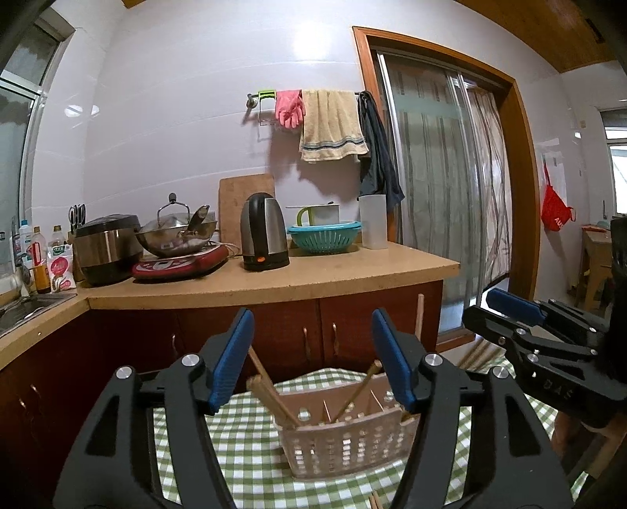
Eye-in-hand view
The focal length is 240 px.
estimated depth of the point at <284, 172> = 107.7 centimeters
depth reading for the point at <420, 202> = 145.1 centimeters
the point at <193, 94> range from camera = 95.0 centimeters
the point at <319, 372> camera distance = 52.9 centimeters
